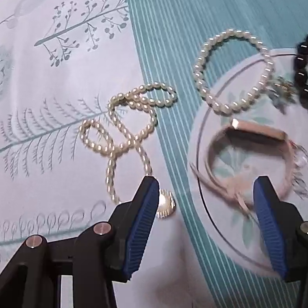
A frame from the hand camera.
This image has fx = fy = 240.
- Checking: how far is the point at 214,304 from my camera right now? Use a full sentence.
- The camera depth at the point at 214,304 is 6.4 inches.
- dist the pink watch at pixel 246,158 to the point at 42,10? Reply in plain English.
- Straight-line distance, the pink watch at pixel 246,158 to the point at 42,10: 10.6 inches.
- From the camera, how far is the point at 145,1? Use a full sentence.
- From the lens, the point at 145,1 is about 8.2 inches away.
